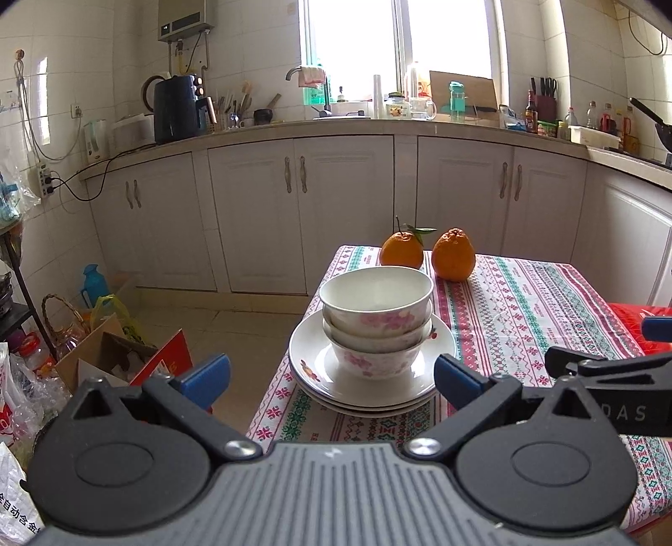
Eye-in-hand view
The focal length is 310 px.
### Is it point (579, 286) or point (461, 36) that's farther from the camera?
Point (461, 36) lies farther out.

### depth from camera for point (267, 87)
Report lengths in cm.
Point (267, 87) sits about 140.0 centimetres away.

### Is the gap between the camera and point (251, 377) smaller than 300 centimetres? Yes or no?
Yes.

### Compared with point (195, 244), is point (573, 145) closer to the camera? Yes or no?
Yes.

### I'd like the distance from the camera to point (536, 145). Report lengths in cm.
I'd say 90.6 centimetres.

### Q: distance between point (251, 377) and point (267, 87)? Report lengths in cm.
~141.9 centimetres

